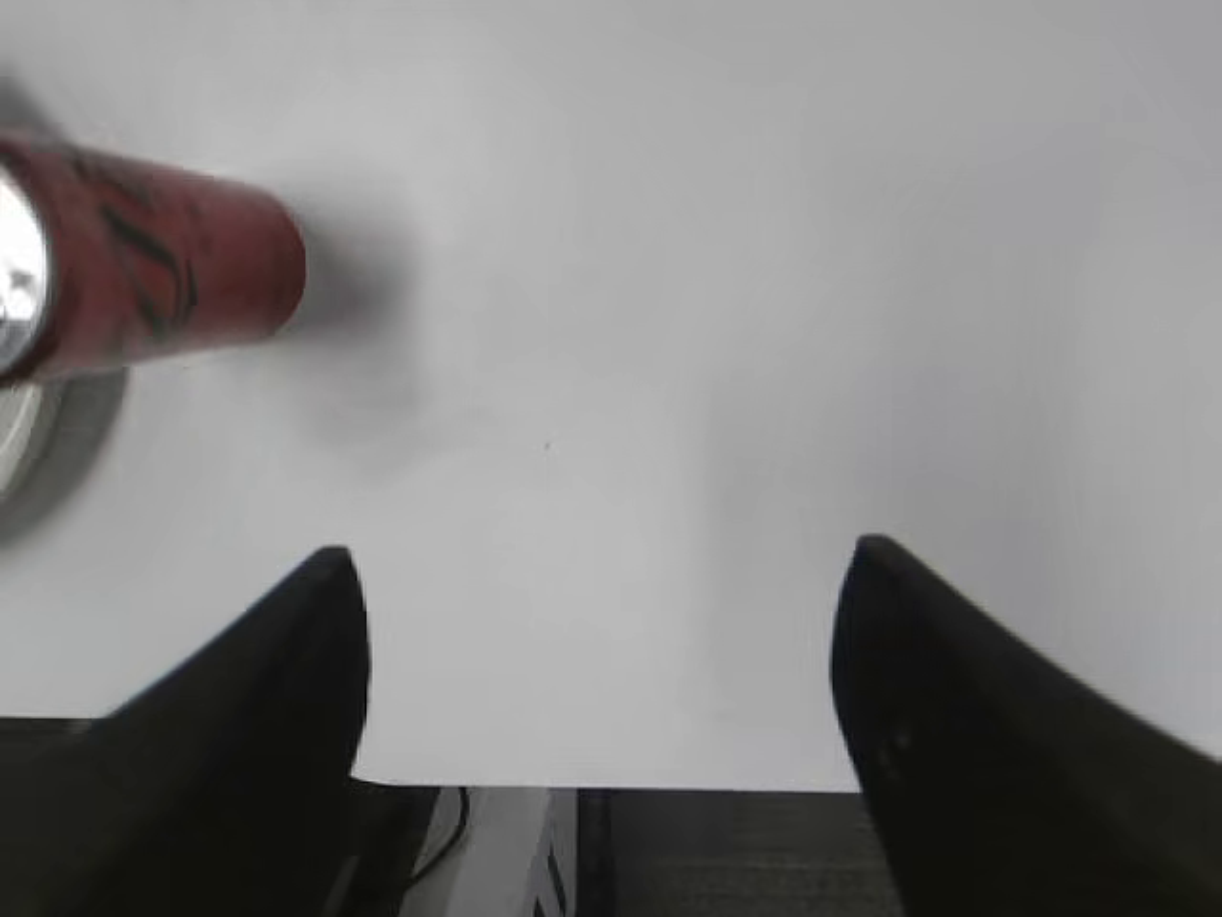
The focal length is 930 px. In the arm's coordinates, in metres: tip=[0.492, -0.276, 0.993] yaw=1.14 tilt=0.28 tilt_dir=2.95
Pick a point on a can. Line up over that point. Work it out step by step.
Can: pixel (134, 258)
Where the gripper would land: (635, 403)
Offset right in the picture: about -0.116 m
Offset up in the picture: about 0.048 m
Picture right, in the arm's axes = (cos(yaw), sin(yaw)) = (cos(1.14), sin(1.14)) = (0.418, 0.909)
Picture up, in the arm's axes = (-sin(yaw), cos(yaw)) = (-0.909, 0.418)
Move = offset right * picture right + offset up * picture up = -0.116 * (0.418, 0.909) + 0.048 * (-0.909, 0.418) = (-0.092, -0.085) m
Target = tip + move = (0.492, -0.276) + (-0.092, -0.085) = (0.400, -0.361) m
Length of the move = sqrt((-0.092)^2 + (-0.085)^2) = 0.125 m
Lined up already (within 0.02 m)? 0.125 >= 0.02, so no
